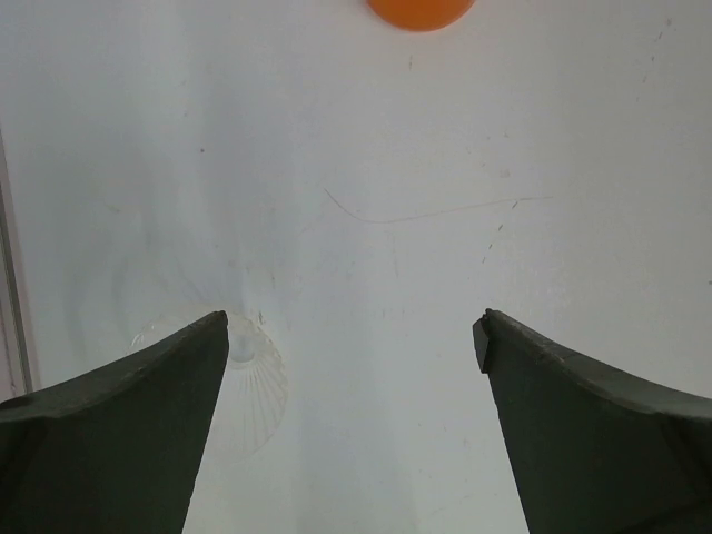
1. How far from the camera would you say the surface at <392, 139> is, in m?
0.314
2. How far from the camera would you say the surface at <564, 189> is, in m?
0.320
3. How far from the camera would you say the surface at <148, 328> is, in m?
0.325
